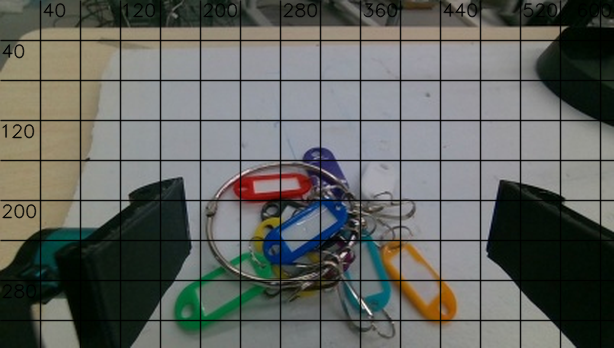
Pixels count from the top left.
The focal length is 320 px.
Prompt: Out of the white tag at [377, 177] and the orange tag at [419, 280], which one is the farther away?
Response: The white tag

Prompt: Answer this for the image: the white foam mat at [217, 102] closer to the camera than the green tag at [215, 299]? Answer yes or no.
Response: No

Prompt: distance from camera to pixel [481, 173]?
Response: 23.5 centimeters

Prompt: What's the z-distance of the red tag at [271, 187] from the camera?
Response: 19.7 centimeters

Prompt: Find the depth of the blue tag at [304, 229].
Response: 16.2 centimeters

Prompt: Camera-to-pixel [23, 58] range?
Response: 28.9 centimeters

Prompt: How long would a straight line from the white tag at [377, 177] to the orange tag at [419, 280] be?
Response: 7.3 centimeters

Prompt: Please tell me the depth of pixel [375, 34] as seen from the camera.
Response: 40.2 centimeters

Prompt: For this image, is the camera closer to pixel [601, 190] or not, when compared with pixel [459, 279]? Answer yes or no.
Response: No

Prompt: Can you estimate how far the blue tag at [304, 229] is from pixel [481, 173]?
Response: 15.3 centimeters

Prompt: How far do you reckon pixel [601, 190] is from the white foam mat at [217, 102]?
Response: 30.5 centimeters

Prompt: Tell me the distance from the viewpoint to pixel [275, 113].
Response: 25.0 centimeters

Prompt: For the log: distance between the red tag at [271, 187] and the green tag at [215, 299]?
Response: 7.4 centimeters

